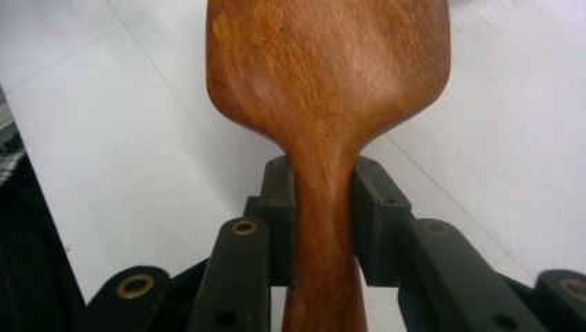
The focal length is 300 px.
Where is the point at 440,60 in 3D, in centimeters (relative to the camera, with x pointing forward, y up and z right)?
(8.5, 3.0, 4.2)

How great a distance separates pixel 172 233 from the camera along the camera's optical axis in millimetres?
180

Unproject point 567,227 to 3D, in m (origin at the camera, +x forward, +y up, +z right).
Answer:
(0.159, -0.033, 0.147)

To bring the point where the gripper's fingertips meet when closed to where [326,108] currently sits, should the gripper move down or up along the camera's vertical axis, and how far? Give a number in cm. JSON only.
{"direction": "up", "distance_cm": 2.2}

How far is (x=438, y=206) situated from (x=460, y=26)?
13.7 centimetres

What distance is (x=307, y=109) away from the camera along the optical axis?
0.083 meters

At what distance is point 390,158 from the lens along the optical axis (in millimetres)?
184

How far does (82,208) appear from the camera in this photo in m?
0.192

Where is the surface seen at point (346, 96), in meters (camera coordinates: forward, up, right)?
(0.082, 0.019, 0.015)

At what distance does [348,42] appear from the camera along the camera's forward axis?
3.19 inches

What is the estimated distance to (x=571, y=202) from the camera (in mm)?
164

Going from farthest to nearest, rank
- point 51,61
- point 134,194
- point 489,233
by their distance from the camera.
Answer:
point 51,61
point 134,194
point 489,233

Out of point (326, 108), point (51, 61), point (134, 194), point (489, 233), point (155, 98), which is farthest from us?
point (51, 61)

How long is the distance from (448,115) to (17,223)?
1.118ft

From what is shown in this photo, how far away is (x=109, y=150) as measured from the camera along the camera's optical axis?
0.207 metres

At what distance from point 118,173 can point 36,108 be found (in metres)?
0.096

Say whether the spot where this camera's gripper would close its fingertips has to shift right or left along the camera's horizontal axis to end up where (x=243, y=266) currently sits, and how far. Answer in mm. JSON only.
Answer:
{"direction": "left", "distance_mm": 18}

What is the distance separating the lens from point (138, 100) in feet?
0.722

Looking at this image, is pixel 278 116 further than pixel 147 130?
No

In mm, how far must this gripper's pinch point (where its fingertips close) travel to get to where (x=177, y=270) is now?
110

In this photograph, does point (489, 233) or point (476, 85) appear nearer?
point (489, 233)

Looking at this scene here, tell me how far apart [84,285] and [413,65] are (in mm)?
204

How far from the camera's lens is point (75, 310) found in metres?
0.170

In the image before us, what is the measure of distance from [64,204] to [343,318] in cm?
19.9

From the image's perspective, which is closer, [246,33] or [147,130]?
[246,33]

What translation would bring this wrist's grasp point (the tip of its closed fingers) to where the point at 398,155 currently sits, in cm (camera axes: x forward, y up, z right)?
(7.2, 1.3, 5.6)

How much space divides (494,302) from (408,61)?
0.202 feet
